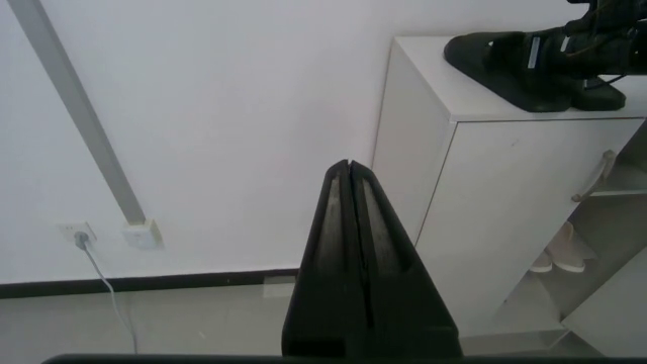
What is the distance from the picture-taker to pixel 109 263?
1.06 m

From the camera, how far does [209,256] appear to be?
3.541ft

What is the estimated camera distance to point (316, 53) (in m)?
0.66

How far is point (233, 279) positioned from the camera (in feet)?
3.81

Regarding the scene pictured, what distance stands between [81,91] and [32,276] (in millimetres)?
789

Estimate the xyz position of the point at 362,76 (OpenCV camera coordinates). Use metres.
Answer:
(0.085, -0.235, 0.706)

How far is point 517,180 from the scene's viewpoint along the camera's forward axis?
1.640 ft

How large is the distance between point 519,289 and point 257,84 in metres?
0.99

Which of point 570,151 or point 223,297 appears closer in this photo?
point 570,151

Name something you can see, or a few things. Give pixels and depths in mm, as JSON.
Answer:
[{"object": "black slippers", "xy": [505, 61], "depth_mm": 465}, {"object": "cabinet", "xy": [485, 202], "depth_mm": 525}]

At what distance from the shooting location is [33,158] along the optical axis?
2.538ft

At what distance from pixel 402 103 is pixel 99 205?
830 millimetres

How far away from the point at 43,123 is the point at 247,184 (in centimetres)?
45.9

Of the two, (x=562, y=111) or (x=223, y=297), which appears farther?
(x=223, y=297)

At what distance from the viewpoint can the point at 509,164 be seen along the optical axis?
472 millimetres

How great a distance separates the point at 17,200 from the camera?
85.9 cm

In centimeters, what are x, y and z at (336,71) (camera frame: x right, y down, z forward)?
(2.8, -24.1, 69.4)
